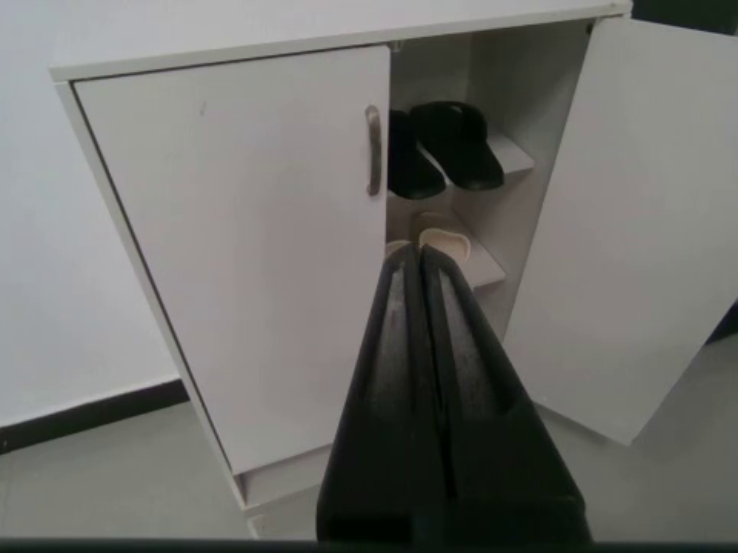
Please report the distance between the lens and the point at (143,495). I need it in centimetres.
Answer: 101
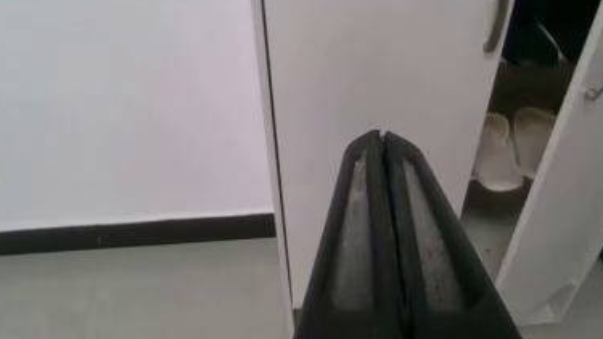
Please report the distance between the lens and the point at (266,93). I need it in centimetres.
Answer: 62
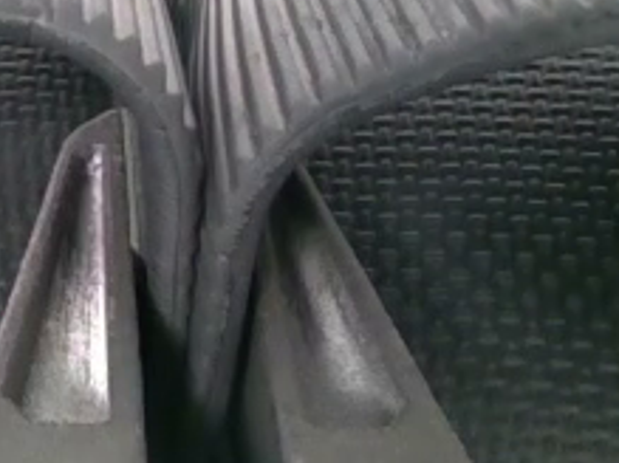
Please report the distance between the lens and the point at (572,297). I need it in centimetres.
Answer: 12
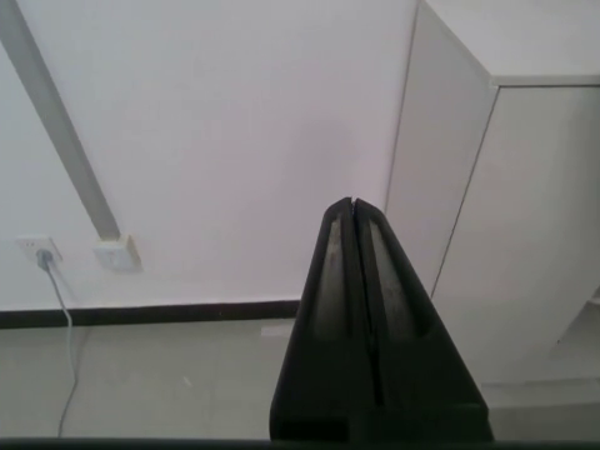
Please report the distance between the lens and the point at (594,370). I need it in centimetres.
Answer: 91
